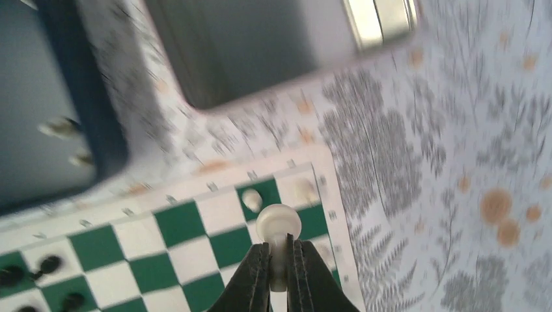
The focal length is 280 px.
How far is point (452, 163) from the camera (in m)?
0.289
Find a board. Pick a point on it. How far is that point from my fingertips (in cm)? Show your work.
Where the fingertips would meet: at (282, 257), depth ≈ 9.5 cm
Board: at (152, 248), depth ≈ 24.9 cm
Forward = object depth - fingertip depth = 24.9 - 9.5 = 15.4 cm
Right of the fingertips ≈ -11.4 cm
Down from the fingertips ≈ 4.7 cm
Distance = √(forward² + right² + down²) = √(15.4² + (-11.4)² + 4.7²) = 19.7 cm
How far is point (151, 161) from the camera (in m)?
0.239
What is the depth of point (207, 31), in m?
0.229
